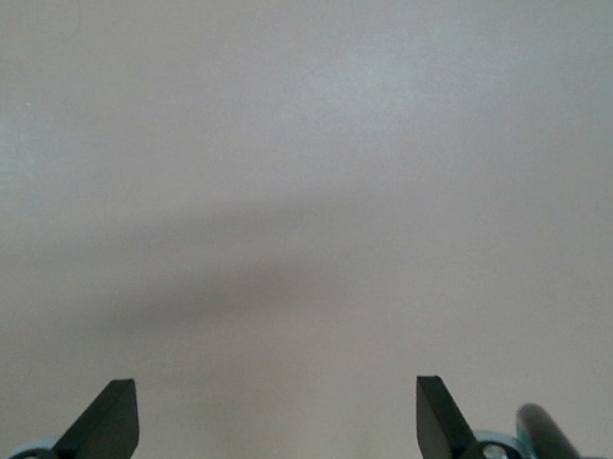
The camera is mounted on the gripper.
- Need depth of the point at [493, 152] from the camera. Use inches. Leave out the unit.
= 23.7
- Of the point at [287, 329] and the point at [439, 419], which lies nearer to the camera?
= point at [439, 419]
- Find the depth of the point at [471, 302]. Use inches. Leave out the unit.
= 25.1
